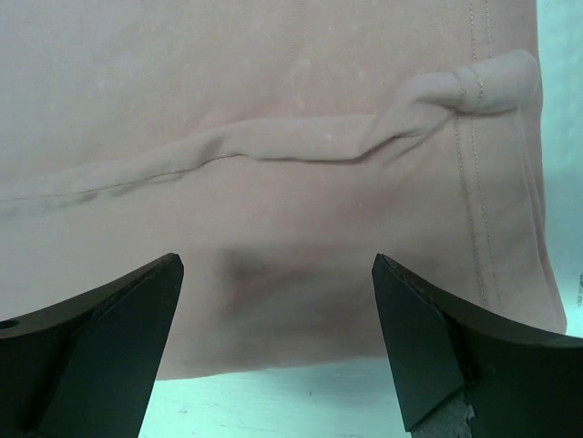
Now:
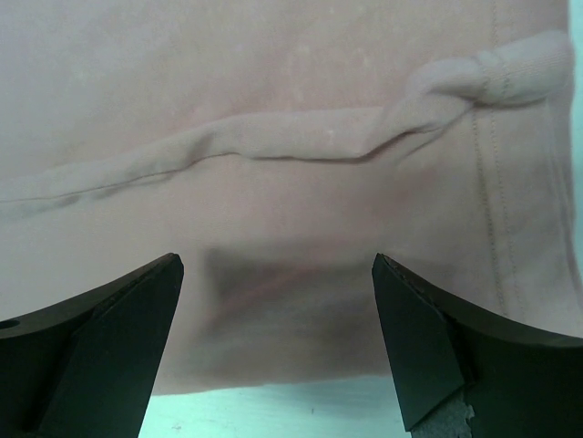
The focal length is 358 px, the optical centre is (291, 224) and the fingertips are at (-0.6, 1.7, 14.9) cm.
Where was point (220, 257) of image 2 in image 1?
[228, 251]
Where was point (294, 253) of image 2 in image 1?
[296, 247]
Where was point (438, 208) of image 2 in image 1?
[425, 206]
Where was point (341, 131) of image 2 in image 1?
[338, 136]
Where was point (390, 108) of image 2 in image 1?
[381, 115]
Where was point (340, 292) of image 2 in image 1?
[338, 283]
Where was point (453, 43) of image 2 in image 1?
[435, 59]
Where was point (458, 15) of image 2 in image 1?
[442, 34]
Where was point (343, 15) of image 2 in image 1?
[340, 33]
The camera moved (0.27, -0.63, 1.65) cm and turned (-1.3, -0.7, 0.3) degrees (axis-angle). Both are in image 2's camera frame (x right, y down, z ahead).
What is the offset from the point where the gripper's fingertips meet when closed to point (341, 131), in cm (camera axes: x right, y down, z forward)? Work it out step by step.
Same point in image 1: (338, 136)
Lens distortion: small
With the camera's turn undone = (338, 136) rotated by (1.3, 0.7, -0.3) degrees = (342, 127)
Disparity in y = 127 - 131 = -4 px, too small to triangulate
Depth by eye ≈ 15.4 cm
Right of the camera = (x - centre x) * depth / focal length = (341 - 291) * 15.4 / 358 = 2.2 cm
Down from the camera = (y - centre y) * depth / focal length = (131 - 224) * 15.4 / 358 = -4.0 cm
From the fingertips = (right, down, depth) - fingertips = (2.2, -4.0, 15.4) - (-0.6, 1.7, 14.9) = (2.8, -5.7, 0.5) cm
Is that point where the fingertips would close? no
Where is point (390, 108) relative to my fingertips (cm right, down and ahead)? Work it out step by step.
Same point in image 1: (381, 115)
Lens distortion: small
With the camera's turn undone = (381, 115) rotated by (1.3, 0.7, -0.3) degrees = (386, 105)
Disparity in x = 386 - 390 = -4 px, too small to triangulate
Depth by eye ≈ 14.9 cm
Right of the camera = (x - centre x) * depth / focal length = (390 - 291) * 14.9 / 358 = 4.1 cm
Down from the camera = (y - centre y) * depth / focal length = (108 - 224) * 14.9 / 358 = -4.8 cm
From the fingertips = (right, down, depth) - fingertips = (4.1, -4.8, 14.9) - (-0.6, 1.7, 14.9) = (4.7, -6.5, 0.0) cm
Is that point where the fingertips would close? no
